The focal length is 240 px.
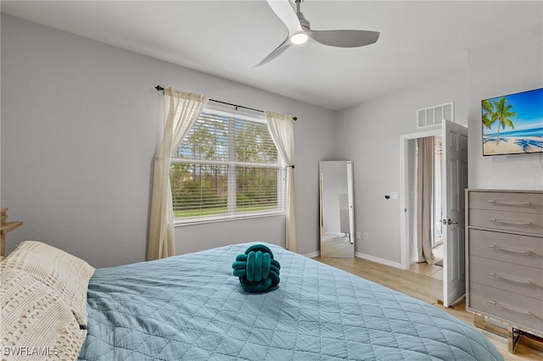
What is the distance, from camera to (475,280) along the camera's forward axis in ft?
7.38

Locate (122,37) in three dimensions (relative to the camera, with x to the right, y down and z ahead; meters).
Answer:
(-1.42, -1.36, 2.32)

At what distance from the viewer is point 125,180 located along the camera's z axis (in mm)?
2508

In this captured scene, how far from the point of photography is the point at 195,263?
184 cm

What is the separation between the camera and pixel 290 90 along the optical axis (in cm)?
364

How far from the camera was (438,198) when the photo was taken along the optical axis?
5.38 meters

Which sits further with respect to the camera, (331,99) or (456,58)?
(331,99)

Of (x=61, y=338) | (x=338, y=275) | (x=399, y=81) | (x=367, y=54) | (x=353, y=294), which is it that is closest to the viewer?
(x=61, y=338)

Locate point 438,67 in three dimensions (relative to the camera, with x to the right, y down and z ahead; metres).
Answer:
(2.00, -1.36, 2.93)

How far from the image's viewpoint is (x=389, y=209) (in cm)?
388

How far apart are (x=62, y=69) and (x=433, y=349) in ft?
10.7

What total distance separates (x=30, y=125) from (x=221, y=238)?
7.12 feet

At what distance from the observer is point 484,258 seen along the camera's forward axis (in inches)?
86.5

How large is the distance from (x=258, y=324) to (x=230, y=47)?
8.11 feet

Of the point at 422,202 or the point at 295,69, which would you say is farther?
the point at 422,202

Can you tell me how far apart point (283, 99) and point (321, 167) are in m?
1.32

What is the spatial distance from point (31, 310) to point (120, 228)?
5.85 ft

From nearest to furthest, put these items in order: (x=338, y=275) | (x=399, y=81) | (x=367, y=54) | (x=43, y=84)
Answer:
(x=338, y=275) → (x=43, y=84) → (x=367, y=54) → (x=399, y=81)

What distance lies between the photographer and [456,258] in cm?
271

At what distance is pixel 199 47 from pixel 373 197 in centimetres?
334

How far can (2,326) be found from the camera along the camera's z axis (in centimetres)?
73

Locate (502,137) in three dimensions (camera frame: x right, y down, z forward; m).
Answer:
(2.19, -0.41, 2.31)

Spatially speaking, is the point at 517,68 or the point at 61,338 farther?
the point at 517,68
